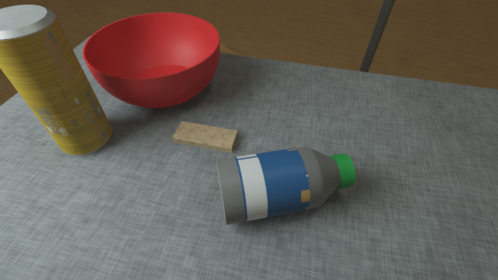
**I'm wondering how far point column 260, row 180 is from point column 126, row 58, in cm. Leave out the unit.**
28

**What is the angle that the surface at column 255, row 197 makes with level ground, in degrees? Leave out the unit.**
51

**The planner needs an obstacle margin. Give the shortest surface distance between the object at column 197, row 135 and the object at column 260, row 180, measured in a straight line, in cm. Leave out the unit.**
4

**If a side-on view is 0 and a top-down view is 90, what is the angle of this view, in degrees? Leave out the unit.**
47

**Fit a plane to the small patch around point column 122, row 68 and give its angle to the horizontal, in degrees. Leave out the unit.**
49

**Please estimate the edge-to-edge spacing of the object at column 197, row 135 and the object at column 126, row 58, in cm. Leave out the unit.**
2

